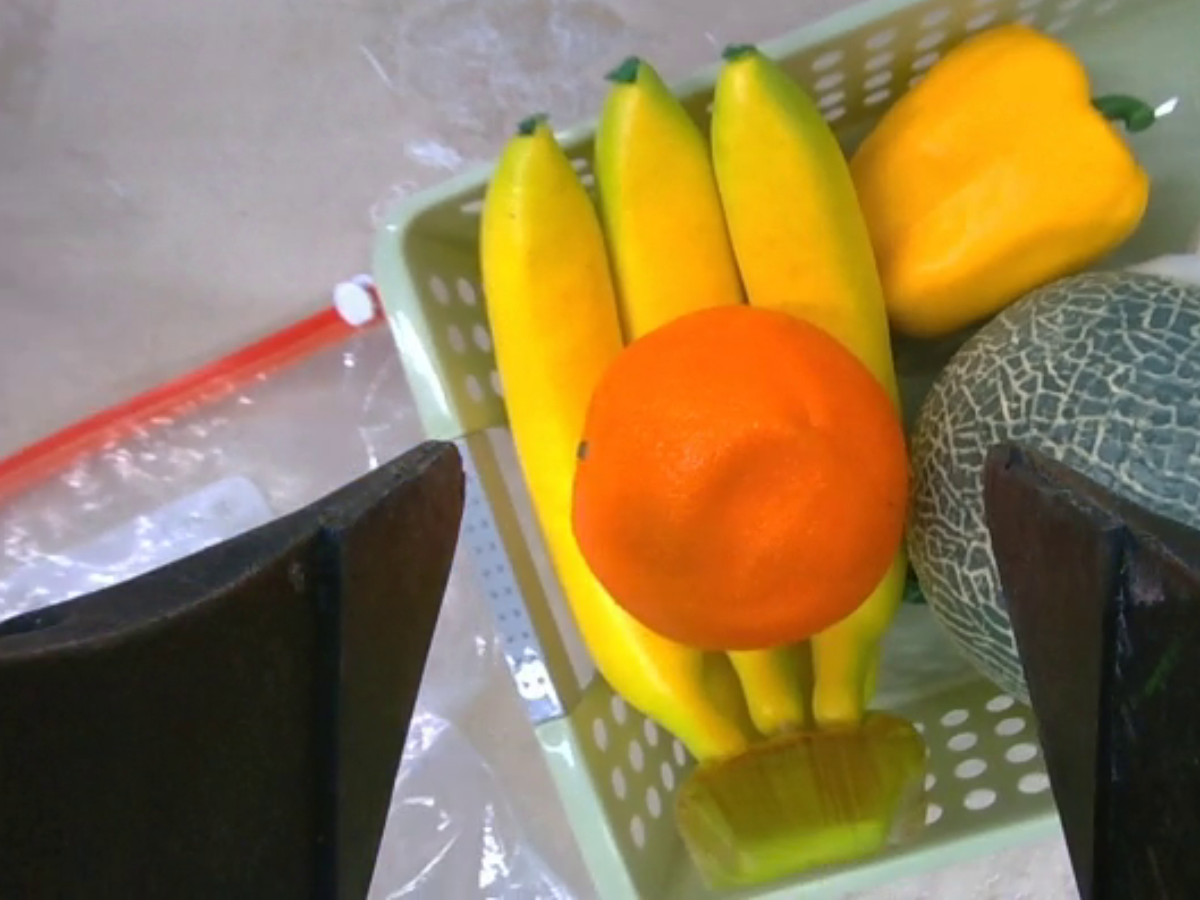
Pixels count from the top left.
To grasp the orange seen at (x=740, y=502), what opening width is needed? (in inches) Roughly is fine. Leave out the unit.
3
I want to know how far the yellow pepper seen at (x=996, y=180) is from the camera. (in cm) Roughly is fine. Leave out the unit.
23
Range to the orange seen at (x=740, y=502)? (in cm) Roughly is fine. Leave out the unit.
17
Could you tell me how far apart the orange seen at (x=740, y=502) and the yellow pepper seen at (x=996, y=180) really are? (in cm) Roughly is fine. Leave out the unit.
12
